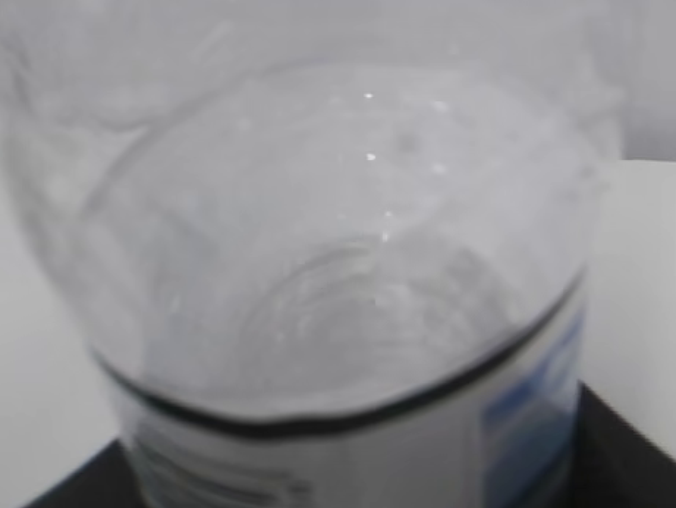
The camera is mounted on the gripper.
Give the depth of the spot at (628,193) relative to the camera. 31.7 cm
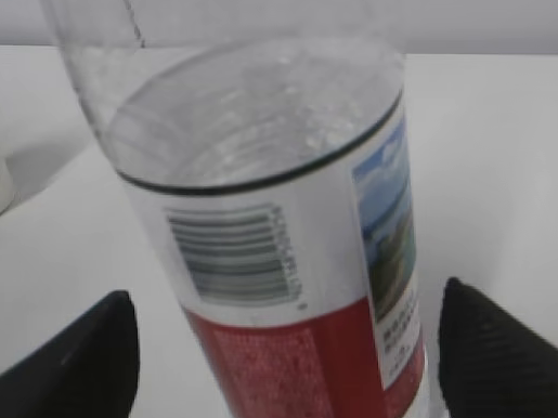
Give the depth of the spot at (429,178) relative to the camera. 28.0 cm
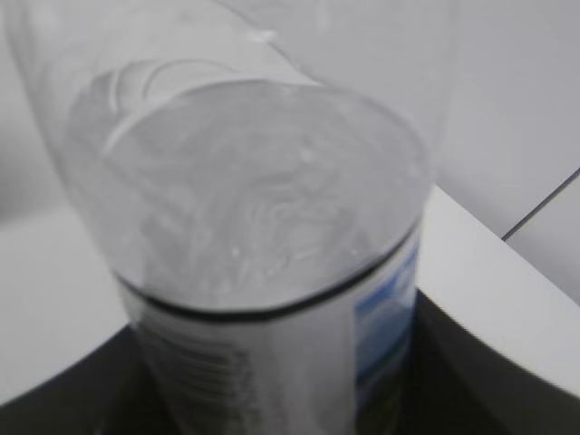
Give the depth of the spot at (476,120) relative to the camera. 35.8 cm
